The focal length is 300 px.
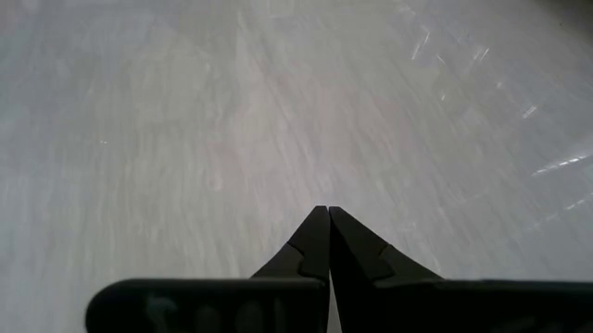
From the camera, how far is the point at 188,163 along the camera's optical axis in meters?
0.135

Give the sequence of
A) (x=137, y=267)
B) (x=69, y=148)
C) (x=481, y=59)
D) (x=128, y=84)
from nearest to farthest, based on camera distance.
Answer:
1. (x=137, y=267)
2. (x=69, y=148)
3. (x=128, y=84)
4. (x=481, y=59)

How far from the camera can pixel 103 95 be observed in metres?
0.153

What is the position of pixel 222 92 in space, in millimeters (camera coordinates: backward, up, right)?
(-159, 40, -41)

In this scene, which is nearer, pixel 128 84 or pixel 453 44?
pixel 128 84

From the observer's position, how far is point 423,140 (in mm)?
152

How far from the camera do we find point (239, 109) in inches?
6.05

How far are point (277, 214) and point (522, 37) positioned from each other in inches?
8.40

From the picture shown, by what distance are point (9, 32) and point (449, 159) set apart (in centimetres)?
25.3

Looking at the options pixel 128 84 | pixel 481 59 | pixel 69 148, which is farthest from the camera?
pixel 481 59

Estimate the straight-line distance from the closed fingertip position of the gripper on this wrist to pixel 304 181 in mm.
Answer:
29

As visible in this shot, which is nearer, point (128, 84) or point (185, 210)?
point (185, 210)

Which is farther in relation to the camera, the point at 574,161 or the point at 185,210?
the point at 574,161

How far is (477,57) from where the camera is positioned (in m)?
0.191

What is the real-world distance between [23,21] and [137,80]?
9.0cm

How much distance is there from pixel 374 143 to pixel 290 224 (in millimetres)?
59

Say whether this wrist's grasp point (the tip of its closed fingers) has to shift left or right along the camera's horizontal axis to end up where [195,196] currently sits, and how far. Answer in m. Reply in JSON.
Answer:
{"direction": "left", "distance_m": 0.055}

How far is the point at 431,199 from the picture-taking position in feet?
0.438

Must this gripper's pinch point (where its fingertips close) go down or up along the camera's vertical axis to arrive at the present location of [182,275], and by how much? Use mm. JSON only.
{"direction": "down", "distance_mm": 21}

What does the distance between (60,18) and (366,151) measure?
0.202m

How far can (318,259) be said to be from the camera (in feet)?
0.218

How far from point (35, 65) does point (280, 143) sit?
0.464ft

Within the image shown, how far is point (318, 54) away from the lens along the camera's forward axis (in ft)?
0.596

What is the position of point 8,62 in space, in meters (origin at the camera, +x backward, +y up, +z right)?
(-0.160, 0.057, -0.157)

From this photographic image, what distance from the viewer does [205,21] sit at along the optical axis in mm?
191

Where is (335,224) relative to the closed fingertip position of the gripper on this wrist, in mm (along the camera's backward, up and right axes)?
(22, 2, 0)

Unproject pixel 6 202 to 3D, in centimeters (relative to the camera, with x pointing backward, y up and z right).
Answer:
(-11.9, -1.4, -11.8)
